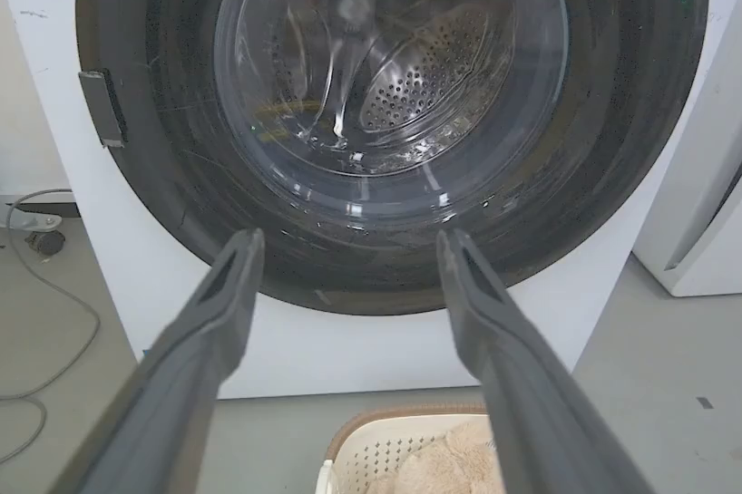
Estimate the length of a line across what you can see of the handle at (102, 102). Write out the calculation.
Actual size ≈ 6.3 cm
Endpoints: (92, 69), (117, 148)
Size in the image = √((117 - 92)² + (148 - 69)²) = 83 px
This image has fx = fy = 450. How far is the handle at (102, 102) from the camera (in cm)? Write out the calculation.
Depth = focal length × actual size / size in the image = 450 × 6.3 / 83 = 34.2 cm
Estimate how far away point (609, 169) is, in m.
0.403
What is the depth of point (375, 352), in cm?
59.4
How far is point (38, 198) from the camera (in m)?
1.007
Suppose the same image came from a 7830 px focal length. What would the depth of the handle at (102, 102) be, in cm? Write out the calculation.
Depth = focal length × actual size / size in the image = 7830 × 6.3 / 83 = 594.3 cm
